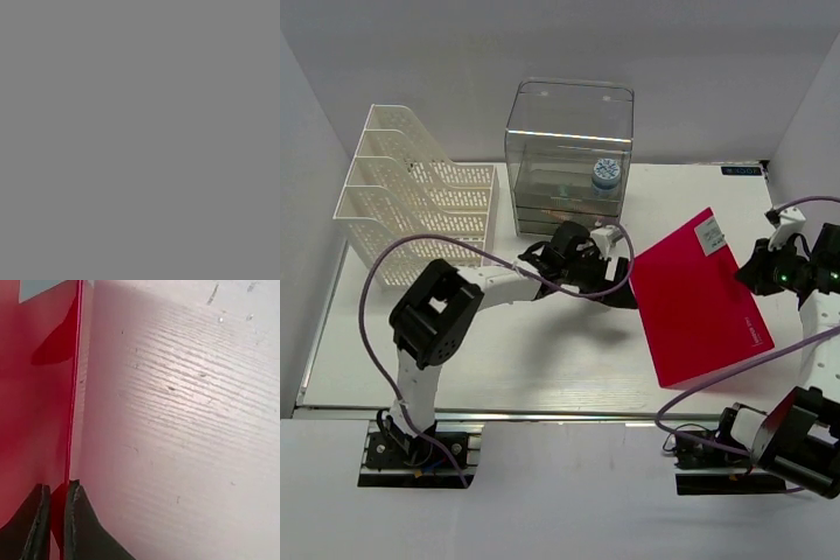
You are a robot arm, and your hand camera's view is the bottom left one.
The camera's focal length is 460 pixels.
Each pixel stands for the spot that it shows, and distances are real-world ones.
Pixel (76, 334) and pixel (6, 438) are 54 mm apart.
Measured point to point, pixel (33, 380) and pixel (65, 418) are 25 mm apart.
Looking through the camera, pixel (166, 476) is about 310 mm away.
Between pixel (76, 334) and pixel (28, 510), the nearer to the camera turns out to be pixel (28, 510).
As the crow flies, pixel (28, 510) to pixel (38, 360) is 59 mm.
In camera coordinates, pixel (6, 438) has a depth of 167 mm.
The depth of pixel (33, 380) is 157 mm.
